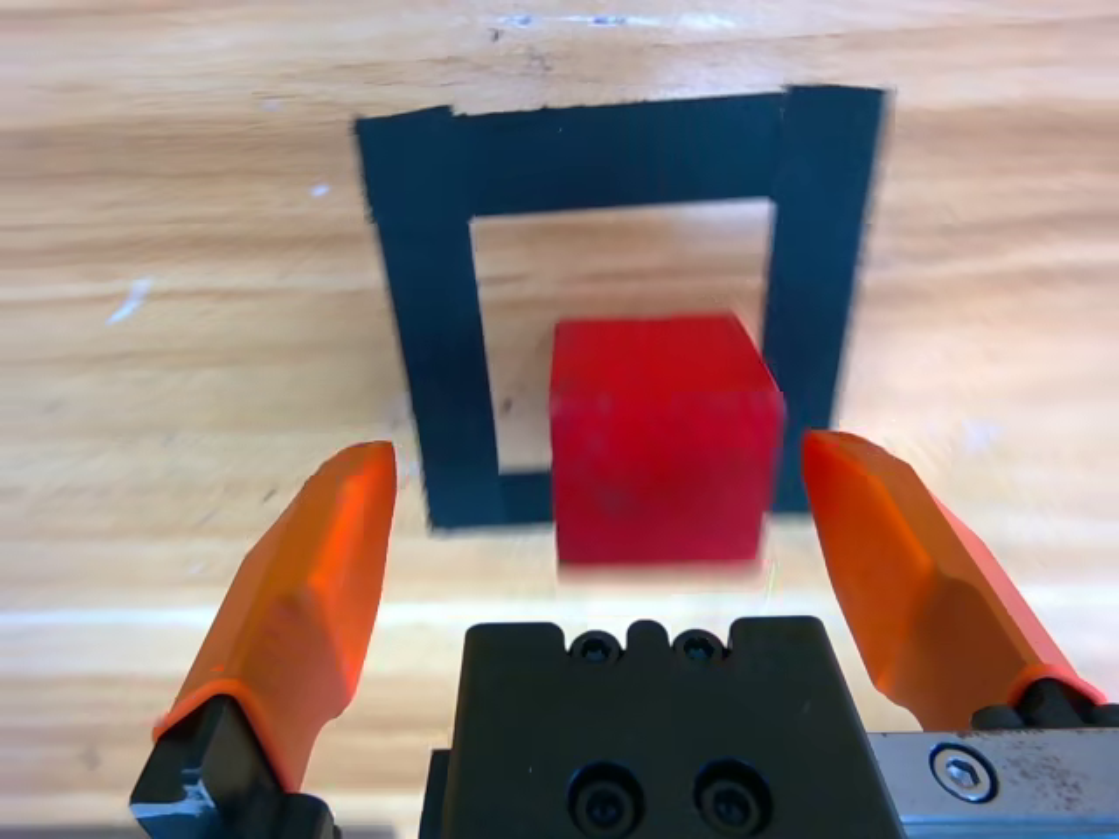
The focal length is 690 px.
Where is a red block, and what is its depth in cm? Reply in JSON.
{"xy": [667, 406], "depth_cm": 11.7}
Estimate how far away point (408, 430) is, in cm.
16.8
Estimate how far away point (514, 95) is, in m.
0.130
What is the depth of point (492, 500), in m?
0.179
